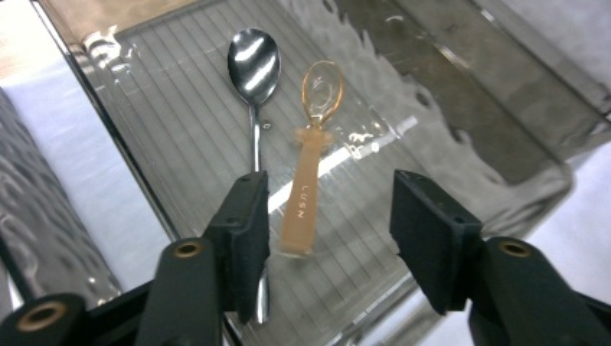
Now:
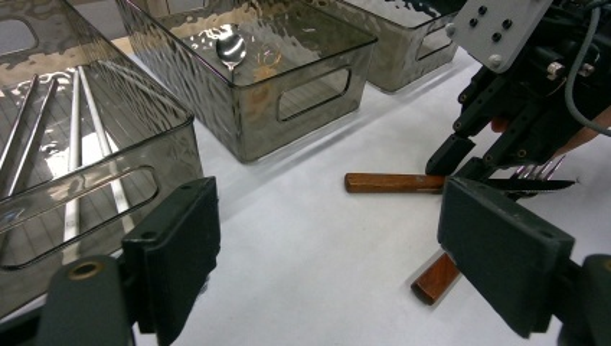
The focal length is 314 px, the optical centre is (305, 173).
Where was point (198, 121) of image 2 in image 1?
hidden
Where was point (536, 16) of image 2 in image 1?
out of view
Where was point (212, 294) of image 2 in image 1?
out of view
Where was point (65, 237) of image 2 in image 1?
out of view
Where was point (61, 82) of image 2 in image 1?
out of view
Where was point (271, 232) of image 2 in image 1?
out of view
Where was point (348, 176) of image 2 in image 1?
out of view
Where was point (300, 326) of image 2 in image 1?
out of view
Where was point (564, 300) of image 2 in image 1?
on the gripper
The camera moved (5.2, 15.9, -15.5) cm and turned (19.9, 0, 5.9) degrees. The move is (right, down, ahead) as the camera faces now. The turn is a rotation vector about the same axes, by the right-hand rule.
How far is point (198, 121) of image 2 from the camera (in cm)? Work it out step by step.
Same point in image 1: hidden, so can't triangulate
Estimated depth ≈ 30.5 cm
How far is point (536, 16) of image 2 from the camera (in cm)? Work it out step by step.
Same point in image 1: out of view, so can't triangulate
Estimated depth ≈ 15.6 cm
